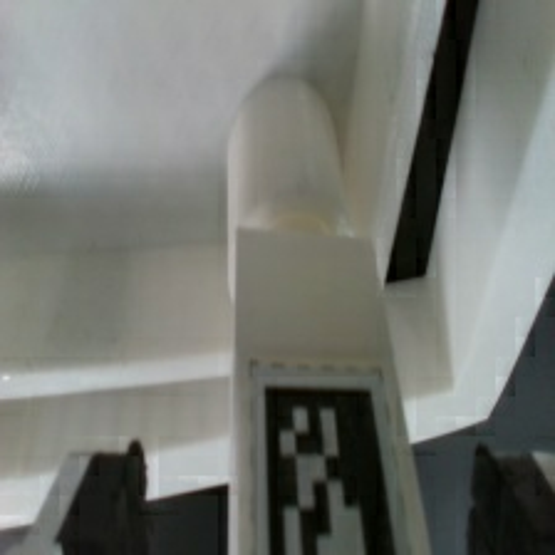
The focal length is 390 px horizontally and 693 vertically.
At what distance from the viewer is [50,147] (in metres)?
0.109

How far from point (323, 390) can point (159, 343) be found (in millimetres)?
67

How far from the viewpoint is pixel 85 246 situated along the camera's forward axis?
0.415ft

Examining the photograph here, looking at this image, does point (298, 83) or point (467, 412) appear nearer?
point (298, 83)

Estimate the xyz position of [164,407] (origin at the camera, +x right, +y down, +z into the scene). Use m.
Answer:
(-0.042, 0.027, 0.142)

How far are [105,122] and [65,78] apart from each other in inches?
0.43

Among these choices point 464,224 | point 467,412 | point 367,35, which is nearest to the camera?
point 367,35

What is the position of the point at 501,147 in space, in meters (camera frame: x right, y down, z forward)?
(0.056, -0.018, 0.100)

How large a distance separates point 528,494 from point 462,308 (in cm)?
6.1

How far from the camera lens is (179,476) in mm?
146

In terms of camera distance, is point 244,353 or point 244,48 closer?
point 244,353

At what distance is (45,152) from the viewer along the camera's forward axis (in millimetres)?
110

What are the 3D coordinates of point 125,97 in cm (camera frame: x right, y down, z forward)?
(-4.2, -2.6, 10.5)

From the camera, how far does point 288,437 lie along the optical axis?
0.217 feet

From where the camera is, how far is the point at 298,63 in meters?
0.106

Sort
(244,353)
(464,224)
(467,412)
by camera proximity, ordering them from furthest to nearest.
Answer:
(467,412) → (464,224) → (244,353)

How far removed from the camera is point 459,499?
0.849ft

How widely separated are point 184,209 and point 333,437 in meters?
0.074

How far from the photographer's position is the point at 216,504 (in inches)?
8.73

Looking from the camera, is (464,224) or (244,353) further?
(464,224)

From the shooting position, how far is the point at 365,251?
0.282 feet

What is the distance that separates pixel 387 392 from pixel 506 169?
0.175 feet

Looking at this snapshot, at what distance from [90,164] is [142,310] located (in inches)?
1.13
